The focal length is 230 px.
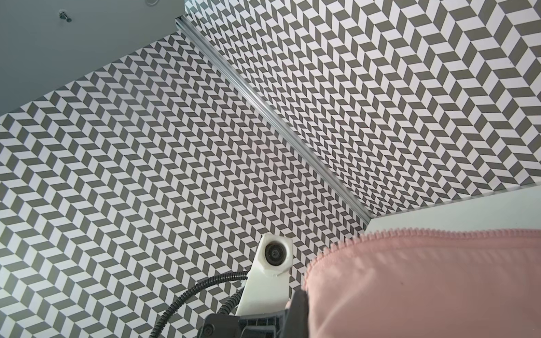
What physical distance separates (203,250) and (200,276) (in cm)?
6.8

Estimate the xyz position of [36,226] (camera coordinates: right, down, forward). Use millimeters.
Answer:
(-553, 128, 620)

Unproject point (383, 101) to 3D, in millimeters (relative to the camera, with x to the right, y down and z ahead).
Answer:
(285, -159, 544)

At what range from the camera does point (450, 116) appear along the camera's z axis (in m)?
0.458

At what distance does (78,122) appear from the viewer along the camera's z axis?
70.7 cm

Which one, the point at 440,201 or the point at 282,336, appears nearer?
the point at 282,336

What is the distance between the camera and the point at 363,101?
581mm

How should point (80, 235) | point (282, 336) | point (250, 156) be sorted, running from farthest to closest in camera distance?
point (250, 156) > point (80, 235) > point (282, 336)

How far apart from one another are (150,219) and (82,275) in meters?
0.177

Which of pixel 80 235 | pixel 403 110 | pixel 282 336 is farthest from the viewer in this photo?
pixel 80 235

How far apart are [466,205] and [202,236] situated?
0.732 meters

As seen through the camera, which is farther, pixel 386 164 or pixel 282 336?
pixel 386 164

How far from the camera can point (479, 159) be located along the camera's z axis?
1.552 feet

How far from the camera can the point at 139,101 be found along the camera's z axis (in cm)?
76.8

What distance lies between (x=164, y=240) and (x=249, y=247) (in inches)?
9.47

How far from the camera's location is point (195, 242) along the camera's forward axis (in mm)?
699

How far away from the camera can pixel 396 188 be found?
0.707 m

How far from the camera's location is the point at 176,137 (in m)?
0.770

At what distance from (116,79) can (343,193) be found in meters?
0.837

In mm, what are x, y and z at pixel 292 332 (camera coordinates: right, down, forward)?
(7, 45, 66)

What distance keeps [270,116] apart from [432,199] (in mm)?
599

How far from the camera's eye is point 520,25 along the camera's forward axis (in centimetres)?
30.7

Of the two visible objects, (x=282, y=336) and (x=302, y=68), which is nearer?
(x=282, y=336)
